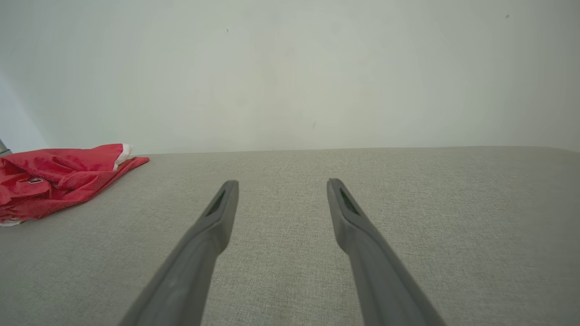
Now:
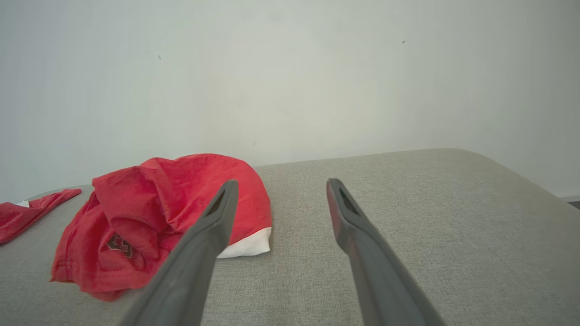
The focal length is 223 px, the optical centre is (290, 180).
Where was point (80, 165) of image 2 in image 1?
[146, 135]
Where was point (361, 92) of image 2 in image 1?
[446, 73]
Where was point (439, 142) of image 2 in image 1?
[531, 139]
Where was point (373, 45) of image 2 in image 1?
[469, 18]
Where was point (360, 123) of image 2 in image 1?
[439, 110]
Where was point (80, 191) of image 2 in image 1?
[148, 159]
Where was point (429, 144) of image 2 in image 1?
[519, 141]
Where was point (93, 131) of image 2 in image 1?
[160, 103]
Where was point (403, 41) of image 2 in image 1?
[507, 16]
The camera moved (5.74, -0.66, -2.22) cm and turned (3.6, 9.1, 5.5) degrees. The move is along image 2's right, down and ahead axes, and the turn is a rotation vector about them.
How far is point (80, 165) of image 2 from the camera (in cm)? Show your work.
Same point in image 1: (146, 135)
Lens distortion: too large to triangulate
Estimated depth ≈ 68.3 cm
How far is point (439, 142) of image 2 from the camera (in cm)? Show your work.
Same point in image 1: (531, 139)
Lens distortion: too large to triangulate
Estimated depth ≈ 58.4 cm
